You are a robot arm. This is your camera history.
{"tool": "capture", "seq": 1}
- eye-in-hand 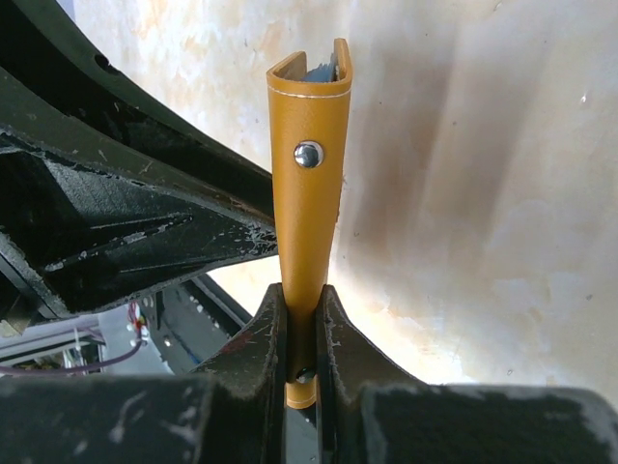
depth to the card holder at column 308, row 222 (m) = 0.10
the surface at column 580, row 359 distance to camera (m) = 0.12
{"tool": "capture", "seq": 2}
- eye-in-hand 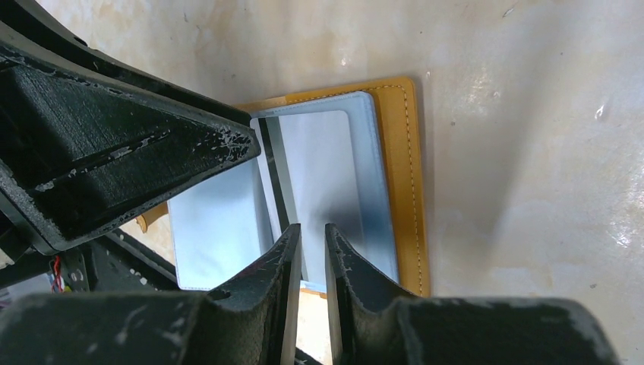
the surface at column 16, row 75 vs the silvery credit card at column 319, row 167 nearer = surface at column 16, row 75
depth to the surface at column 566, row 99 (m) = 0.10
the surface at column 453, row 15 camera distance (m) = 0.11
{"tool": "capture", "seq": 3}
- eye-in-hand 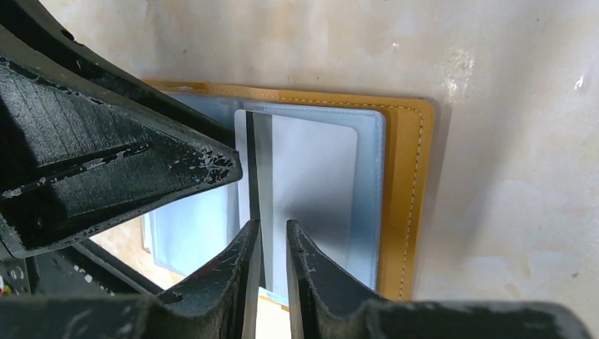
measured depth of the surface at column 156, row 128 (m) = 0.12
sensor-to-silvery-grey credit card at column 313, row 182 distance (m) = 0.14
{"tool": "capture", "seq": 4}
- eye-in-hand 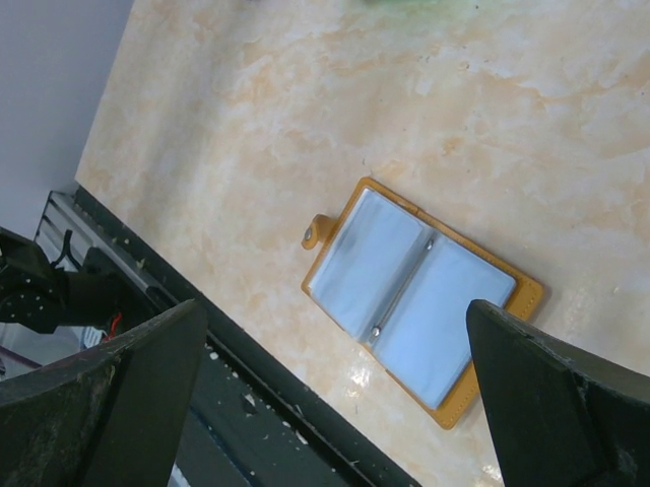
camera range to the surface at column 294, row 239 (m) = 0.38
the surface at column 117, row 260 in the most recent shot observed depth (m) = 0.56
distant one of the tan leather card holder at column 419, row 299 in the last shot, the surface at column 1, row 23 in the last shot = surface at column 1, row 23 in the last shot
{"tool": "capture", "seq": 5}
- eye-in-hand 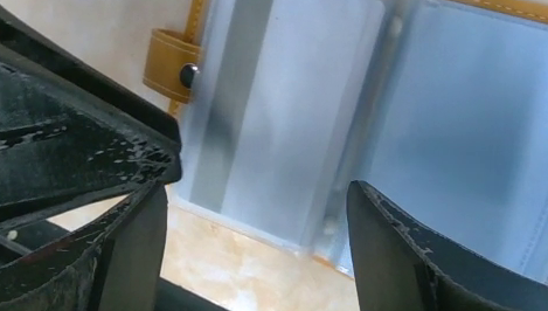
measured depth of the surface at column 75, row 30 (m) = 0.23
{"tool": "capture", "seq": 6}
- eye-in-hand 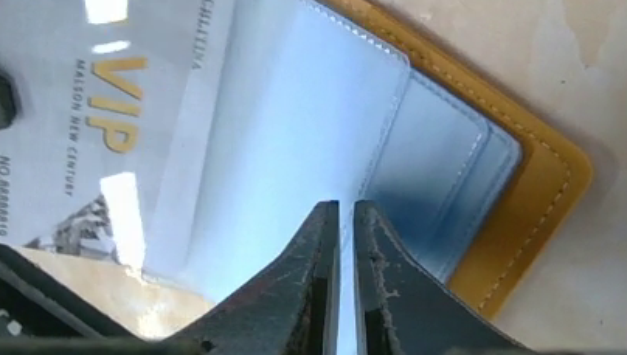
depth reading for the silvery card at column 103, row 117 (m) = 0.17
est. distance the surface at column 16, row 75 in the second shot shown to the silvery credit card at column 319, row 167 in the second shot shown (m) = 0.11
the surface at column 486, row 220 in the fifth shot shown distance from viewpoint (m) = 0.15
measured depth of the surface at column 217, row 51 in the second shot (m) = 0.17
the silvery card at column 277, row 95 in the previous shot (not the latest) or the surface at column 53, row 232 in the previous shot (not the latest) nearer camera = silvery card at column 277, row 95 in the previous shot (not the latest)
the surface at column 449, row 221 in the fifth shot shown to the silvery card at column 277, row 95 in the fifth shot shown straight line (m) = 0.07
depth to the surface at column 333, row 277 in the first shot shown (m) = 0.21
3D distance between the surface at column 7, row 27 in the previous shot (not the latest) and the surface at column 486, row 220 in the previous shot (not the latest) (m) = 0.15
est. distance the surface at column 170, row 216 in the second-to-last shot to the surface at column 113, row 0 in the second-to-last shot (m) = 0.10
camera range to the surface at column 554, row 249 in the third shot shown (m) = 0.11
